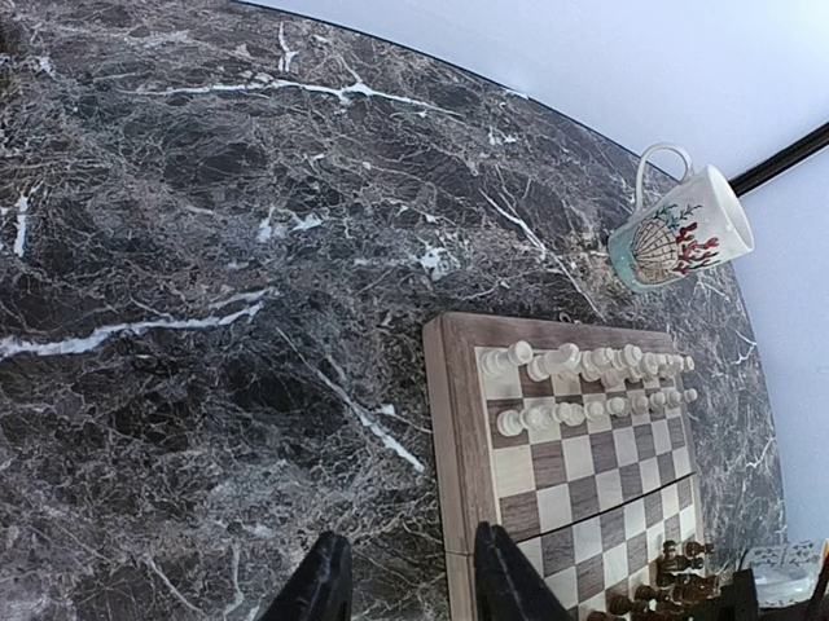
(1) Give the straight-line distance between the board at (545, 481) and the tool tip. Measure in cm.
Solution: around 19.5 centimetres
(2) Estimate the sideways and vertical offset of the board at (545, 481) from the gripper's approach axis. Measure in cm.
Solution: right by 8.7 centimetres / down by 11.6 centimetres
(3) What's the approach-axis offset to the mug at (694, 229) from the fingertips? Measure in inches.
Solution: around 11.0 inches
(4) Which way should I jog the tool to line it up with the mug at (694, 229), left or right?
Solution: right
